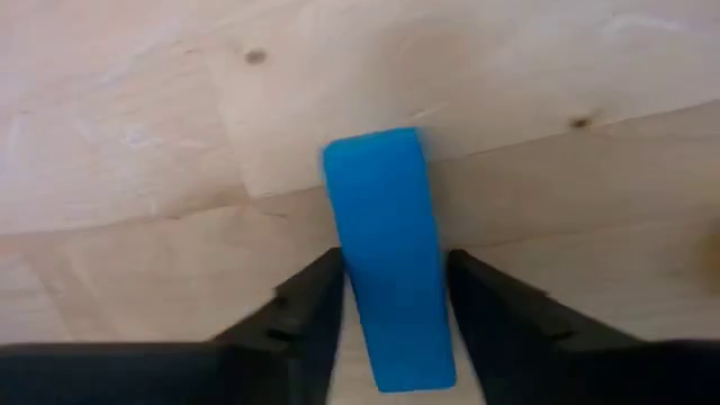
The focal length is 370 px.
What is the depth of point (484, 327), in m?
0.082
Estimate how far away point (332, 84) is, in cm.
8.6
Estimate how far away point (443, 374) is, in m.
0.097
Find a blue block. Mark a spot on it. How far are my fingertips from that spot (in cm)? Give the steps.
Where the fingertips would meet: pixel (396, 269), depth ≈ 11.0 cm
Blue block: pixel (376, 179), depth ≈ 8.2 cm
Forward = object depth - fingertip depth = 8.2 - 11.0 = -2.8 cm
Right of the fingertips ≈ -0.7 cm
Down from the fingertips ≈ -2.5 cm
Distance = √(forward² + right² + down²) = √((-2.8)² + (-0.7)² + (-2.5)²) = 3.8 cm
